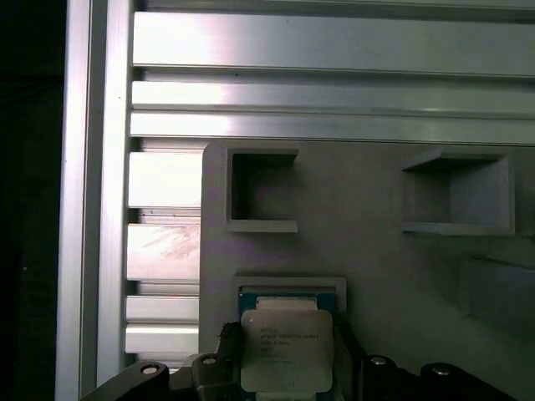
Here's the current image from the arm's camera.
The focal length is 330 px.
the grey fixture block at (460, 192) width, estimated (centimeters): 5.0
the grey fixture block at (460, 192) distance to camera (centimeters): 17.0
